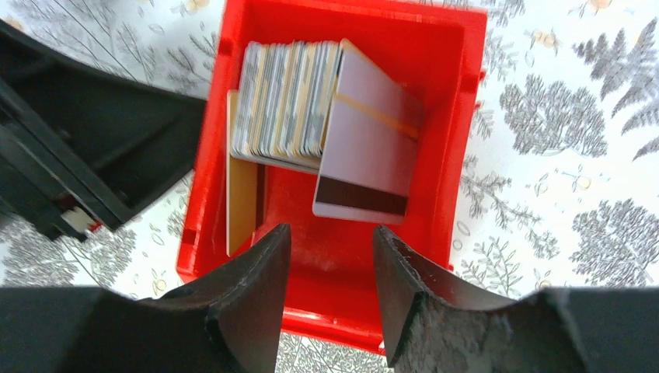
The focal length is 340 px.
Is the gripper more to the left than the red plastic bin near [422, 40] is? yes
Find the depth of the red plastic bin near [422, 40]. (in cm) 16.4 centimetres
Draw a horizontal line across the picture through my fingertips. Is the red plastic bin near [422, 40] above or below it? above
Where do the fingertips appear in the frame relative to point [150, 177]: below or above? below
